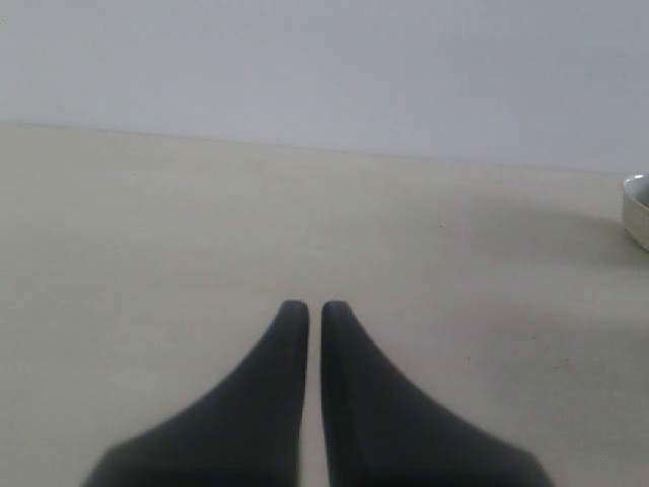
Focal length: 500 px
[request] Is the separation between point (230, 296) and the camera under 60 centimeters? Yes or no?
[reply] yes
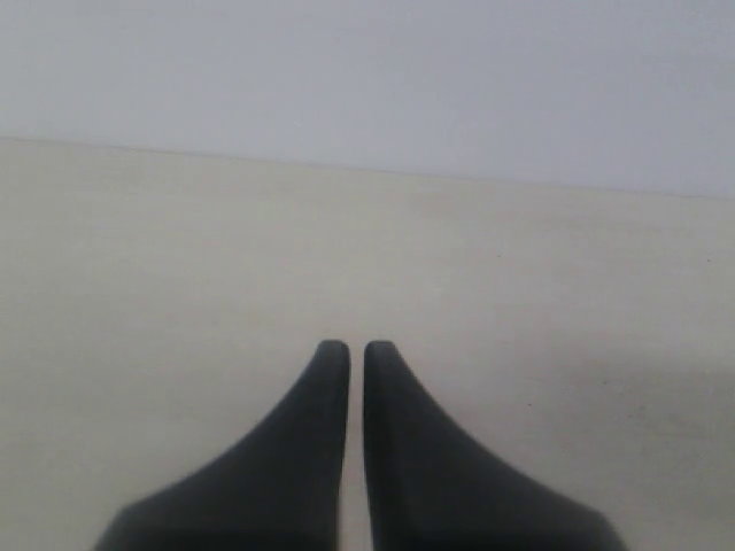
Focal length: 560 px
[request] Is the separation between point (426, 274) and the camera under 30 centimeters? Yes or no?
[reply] no
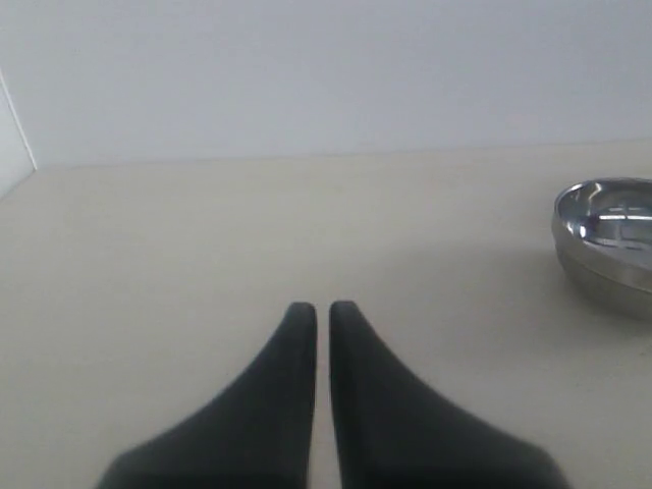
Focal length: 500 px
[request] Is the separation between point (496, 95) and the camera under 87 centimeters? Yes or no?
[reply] yes
